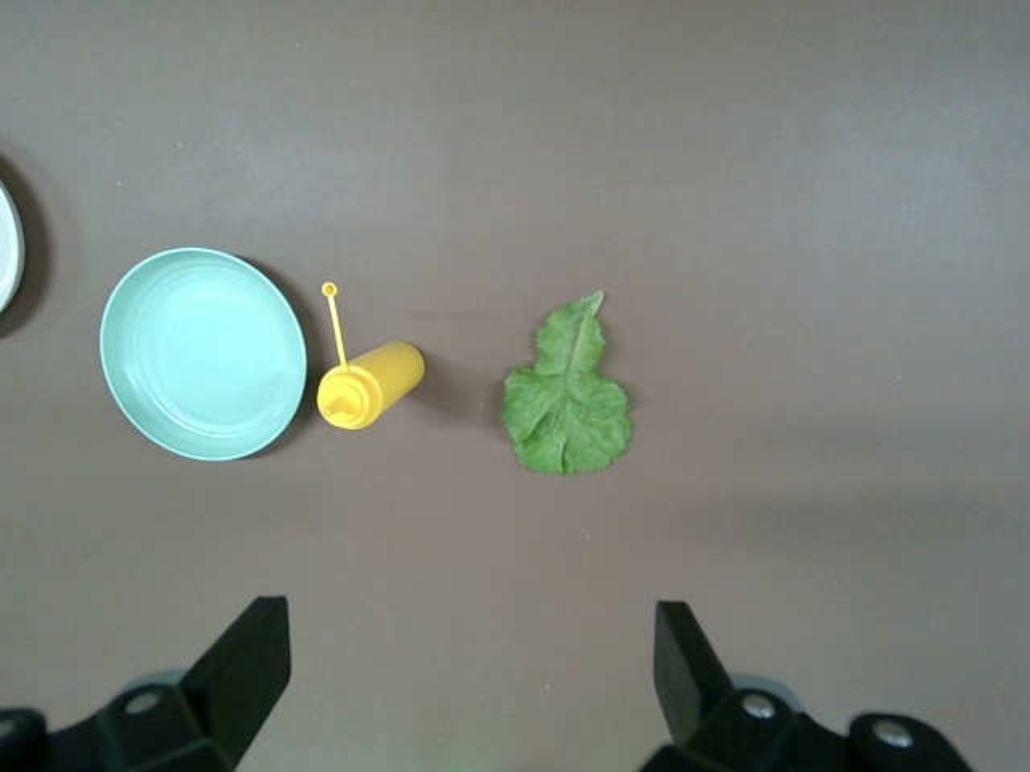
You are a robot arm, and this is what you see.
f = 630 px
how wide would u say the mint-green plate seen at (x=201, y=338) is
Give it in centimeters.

roughly 19.8 centimeters

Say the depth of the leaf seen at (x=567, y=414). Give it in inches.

roughly 22.4 inches

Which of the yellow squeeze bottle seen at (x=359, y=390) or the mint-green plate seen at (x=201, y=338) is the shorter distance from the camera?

the yellow squeeze bottle

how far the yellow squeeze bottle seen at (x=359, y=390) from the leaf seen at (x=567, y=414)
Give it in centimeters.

roughly 20.7 centimeters

